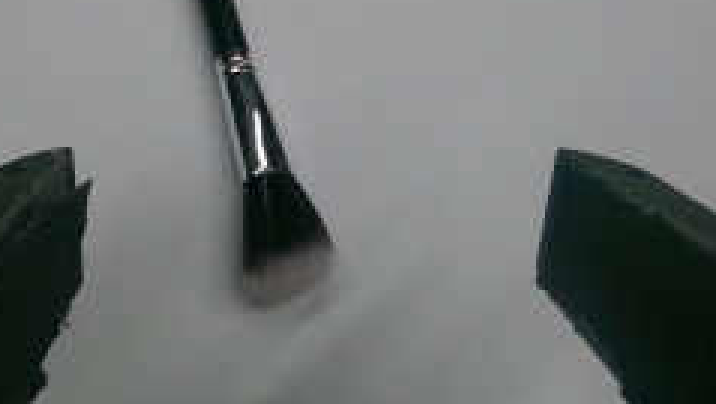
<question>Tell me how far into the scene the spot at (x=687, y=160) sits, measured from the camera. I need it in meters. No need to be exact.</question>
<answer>About 0.22 m.</answer>
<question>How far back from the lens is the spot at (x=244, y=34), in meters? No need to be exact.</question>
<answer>I'd say 0.21 m.</answer>
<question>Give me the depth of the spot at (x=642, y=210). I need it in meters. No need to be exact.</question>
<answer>It's 0.09 m away.</answer>
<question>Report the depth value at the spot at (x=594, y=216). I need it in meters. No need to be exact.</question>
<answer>It's roughly 0.09 m from the lens.</answer>
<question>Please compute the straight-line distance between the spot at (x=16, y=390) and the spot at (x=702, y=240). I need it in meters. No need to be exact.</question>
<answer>~0.08 m</answer>
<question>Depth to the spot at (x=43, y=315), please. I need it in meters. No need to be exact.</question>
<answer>Depth: 0.08 m.</answer>
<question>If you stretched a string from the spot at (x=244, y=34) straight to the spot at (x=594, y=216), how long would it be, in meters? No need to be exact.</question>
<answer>About 0.15 m apart.</answer>
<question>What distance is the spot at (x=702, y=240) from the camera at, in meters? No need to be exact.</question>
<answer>Around 0.08 m.</answer>
